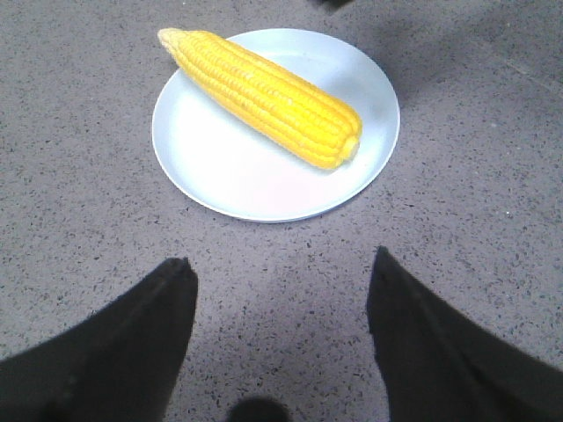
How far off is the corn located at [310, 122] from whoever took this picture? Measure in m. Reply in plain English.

From where the picture was taken, the corn located at [310, 122] is about 0.279 metres away.

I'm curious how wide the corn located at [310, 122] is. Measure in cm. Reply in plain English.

The corn located at [310, 122] is approximately 4.5 centimetres in width.

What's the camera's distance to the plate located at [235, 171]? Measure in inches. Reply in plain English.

The distance from the camera to the plate located at [235, 171] is 12.4 inches.

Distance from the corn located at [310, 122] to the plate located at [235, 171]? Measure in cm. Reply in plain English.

As the crow flies, the plate located at [235, 171] to the corn located at [310, 122] is 7.1 centimetres.

